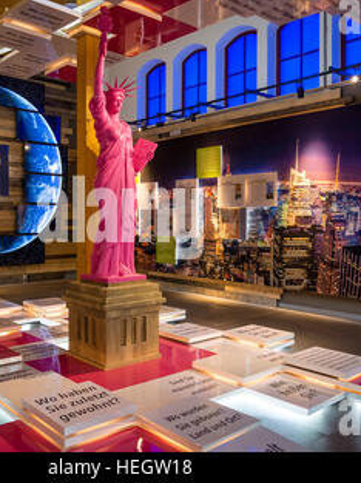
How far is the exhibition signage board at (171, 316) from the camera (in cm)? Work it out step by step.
Edge pixels: (159, 315), (186, 315)
Physical size: about 32.9 cm
Size in the image = 186 - 159 = 27 px
Focal length: about 430 px
Distance = focal length * physical size / size in the image = 430 * 32.9 / 27 = 524.0 cm
